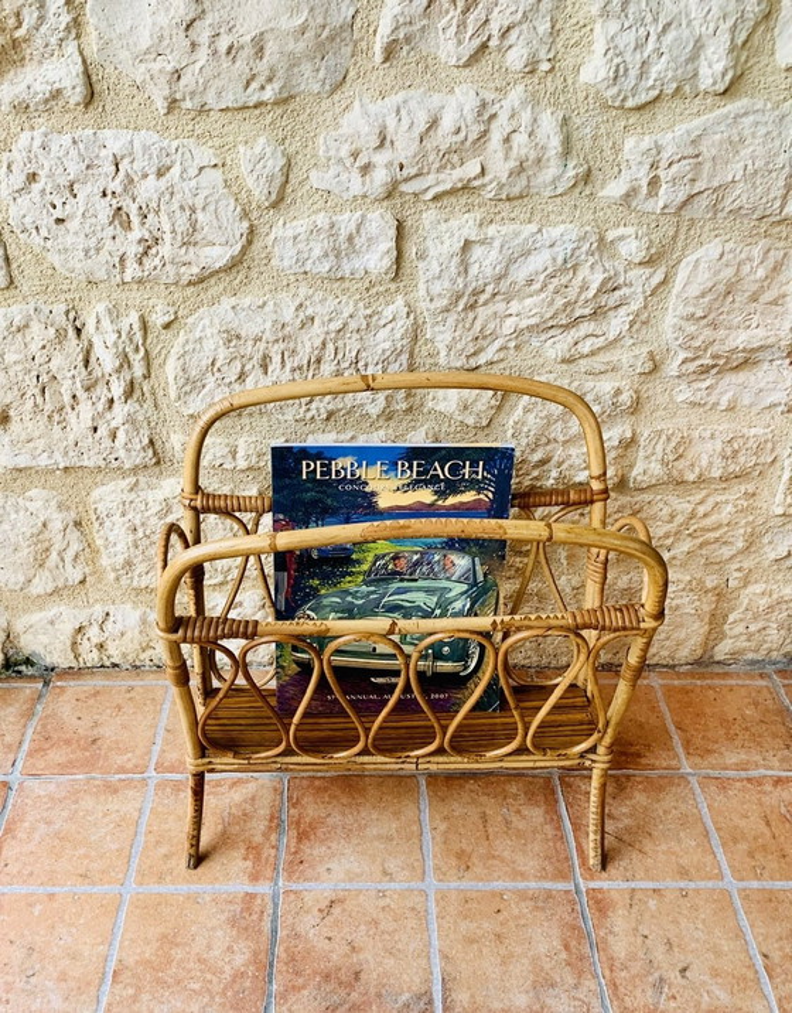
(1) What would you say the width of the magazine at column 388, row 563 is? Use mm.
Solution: 214
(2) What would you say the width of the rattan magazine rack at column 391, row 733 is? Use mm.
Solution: 472
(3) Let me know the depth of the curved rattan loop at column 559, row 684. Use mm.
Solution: 1266
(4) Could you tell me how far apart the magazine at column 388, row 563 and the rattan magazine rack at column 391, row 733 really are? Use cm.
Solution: 16.5
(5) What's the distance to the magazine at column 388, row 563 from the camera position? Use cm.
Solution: 133.5
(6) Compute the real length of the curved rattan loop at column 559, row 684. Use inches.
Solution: 4.5
